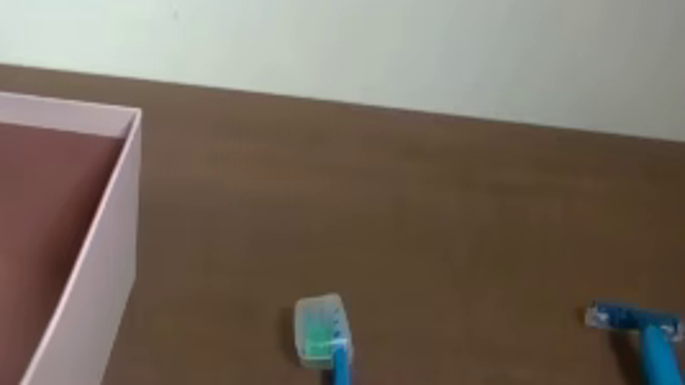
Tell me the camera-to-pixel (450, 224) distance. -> About 50.2 centimetres from the camera.
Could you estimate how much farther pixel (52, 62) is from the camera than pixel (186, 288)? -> Looks like 20.7 centimetres.
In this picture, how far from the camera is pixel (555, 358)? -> It's roughly 41.1 centimetres from the lens.
